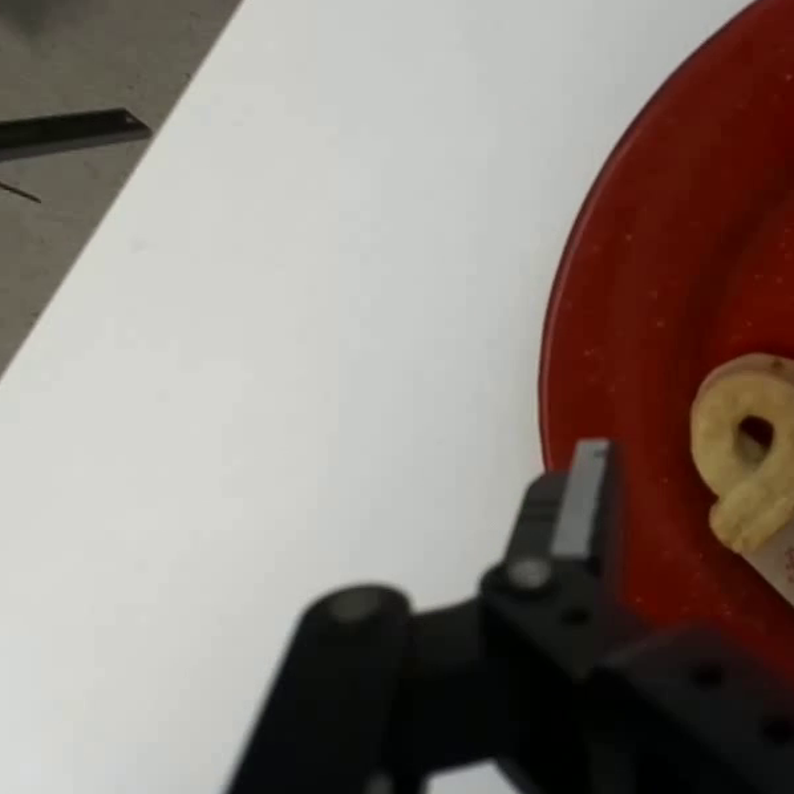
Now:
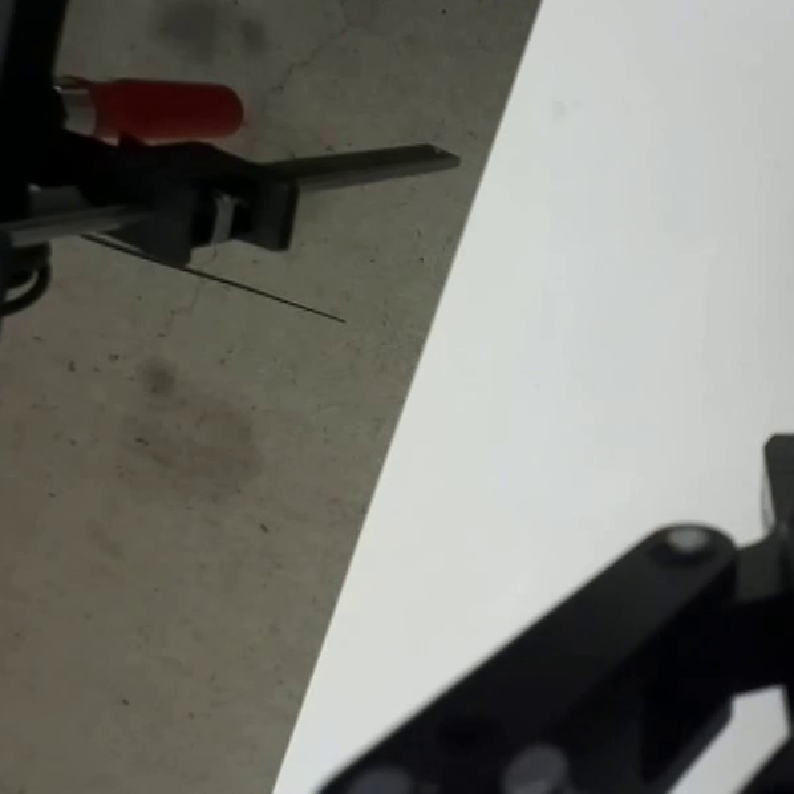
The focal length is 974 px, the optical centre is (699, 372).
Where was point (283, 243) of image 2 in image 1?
out of view
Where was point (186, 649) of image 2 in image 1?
out of view
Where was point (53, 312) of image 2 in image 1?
out of view
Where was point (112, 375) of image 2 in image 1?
out of view
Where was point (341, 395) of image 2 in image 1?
[70, 205]
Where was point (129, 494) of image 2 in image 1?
out of view
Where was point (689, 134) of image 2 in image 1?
[239, 311]
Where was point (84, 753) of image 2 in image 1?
out of view
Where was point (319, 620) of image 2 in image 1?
out of view
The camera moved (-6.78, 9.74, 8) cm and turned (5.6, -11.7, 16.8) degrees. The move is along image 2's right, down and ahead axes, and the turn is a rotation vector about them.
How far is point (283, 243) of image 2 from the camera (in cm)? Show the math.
Same point in image 1: out of view, so can't triangulate
Depth by eye ≈ 31.1 cm
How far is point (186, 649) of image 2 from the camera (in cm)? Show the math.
Same point in image 1: out of view, so can't triangulate
Depth by eye ≈ 169.1 cm
